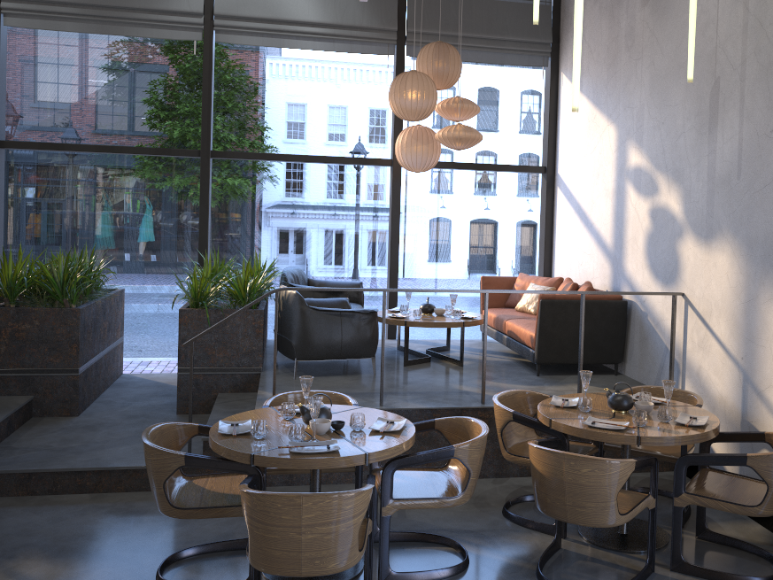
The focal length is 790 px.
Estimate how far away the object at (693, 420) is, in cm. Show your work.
Edges: (676, 418), (707, 423)
Actual size ≈ 18.3 cm
Size in the image = √((707 - 676)² + (423 - 418)²) = 31 px
Depth = focal length × actual size / size in the image = 790 × 18.3 / 31 = 466.4 cm
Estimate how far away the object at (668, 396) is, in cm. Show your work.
Edges: (671, 379), (667, 416)
Actual size ≈ 22.3 cm
Size in the image = √((671 - 667)² + (416 - 379)²) = 37 px
Depth = focal length × actual size / size in the image = 790 × 22.3 / 37 = 476.1 cm
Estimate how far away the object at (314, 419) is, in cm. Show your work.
Edges: (320, 395), (313, 439)
Actual size ≈ 22.8 cm
Size in the image = √((320 - 313)² + (439 - 395)²) = 45 px
Depth = focal length × actual size / size in the image = 790 × 22.8 / 45 = 400.3 cm
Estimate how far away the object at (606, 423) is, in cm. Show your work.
Edges: (583, 420), (629, 426)
Actual size ≈ 26.3 cm
Size in the image = √((629 - 583)² + (426 - 420)²) = 46 px
Depth = focal length × actual size / size in the image = 790 × 26.3 / 46 = 451.7 cm
